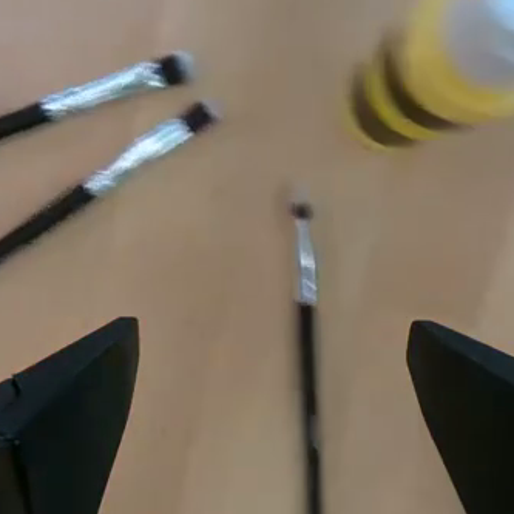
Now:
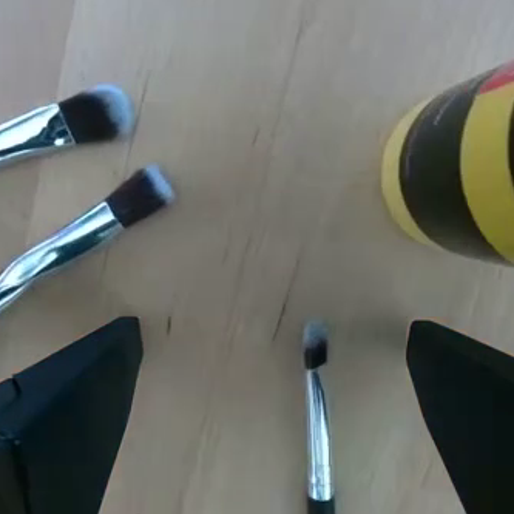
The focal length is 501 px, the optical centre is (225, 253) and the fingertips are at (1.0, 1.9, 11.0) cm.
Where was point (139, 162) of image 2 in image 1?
[197, 98]
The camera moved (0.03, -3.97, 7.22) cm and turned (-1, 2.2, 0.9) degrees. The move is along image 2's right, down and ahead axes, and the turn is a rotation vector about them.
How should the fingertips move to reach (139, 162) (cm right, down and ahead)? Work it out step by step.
In image 1: (197, 98)
Lens distortion: small
Corrected for the turn = (197, 98) rotated by (1, -2.2, -0.9) degrees = (175, 89)
Shift in y = 89 - 162 = -73 px
Pixels from centre = 89 - 253 = -164 px
Depth = (focal length * move down - pixels from centre * move ahead) / shift = (501 * (-3.97) - (-164) * 7.22) / (-73) = (-1988.97 - (-1184.08)) / (-73) = -804.89 / (-73) = 11.0 cm
Right of the camera = (x - centre x) * depth / focal length = (139 - 225) * 11.0 / 501 = -1.9 cm
Down from the camera = (y - centre y) * depth / focal length = (162 - 253) * 11.0 / 501 = -2.0 cm
From the fingertips = (right, down, depth) - fingertips = (-1.9, -2.0, 11.0) - (1.0, 1.9, 11.0) = (-2.9, -3.9, 0.0) cm
If I closed now, would that point be between the fingertips? no
